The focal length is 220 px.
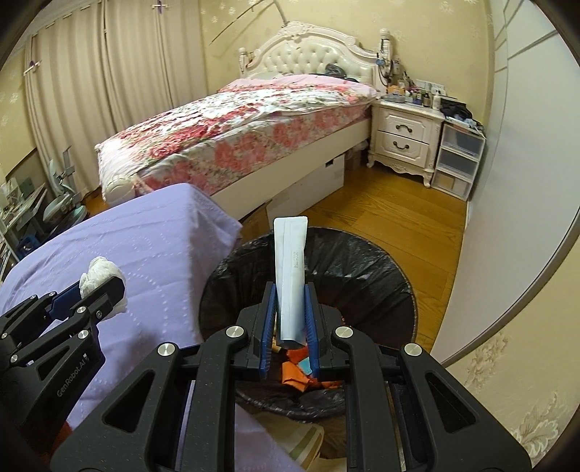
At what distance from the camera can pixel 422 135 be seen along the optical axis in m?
1.239

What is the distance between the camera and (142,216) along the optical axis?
0.966ft

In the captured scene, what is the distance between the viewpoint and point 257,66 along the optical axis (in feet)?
6.922

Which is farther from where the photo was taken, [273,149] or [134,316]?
[273,149]

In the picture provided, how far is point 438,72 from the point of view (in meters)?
1.133

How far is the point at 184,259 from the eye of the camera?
0.223 m

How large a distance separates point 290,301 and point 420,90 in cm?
194.5

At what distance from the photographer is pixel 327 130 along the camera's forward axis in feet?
3.643

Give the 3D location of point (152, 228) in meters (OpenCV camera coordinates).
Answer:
(-0.192, -0.008, 0.267)

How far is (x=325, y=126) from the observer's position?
107.9 centimetres

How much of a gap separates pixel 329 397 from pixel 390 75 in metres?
2.059

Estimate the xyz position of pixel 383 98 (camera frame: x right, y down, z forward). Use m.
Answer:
(0.689, -1.012, 1.345)

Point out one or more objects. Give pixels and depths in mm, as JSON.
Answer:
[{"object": "printed date", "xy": [296, 260], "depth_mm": 128}]

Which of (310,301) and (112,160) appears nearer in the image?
(310,301)

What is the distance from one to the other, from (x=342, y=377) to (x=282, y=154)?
970 millimetres

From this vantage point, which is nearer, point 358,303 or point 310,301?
point 310,301

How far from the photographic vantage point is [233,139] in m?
0.718

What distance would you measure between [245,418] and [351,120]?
4.864ft
